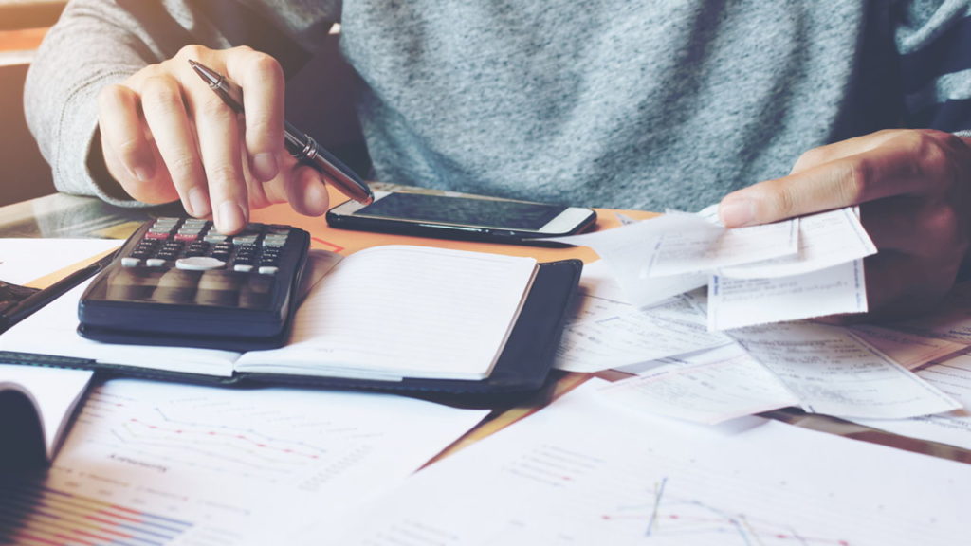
(1) what depth is the notebook page at <405, 316> at
Solution: 15.9 inches
(2) what depth is the receipt at <840, 373> at
Solution: 15.2 inches
(3) what depth is the black calculator at <198, 285> at
Solution: 15.8 inches
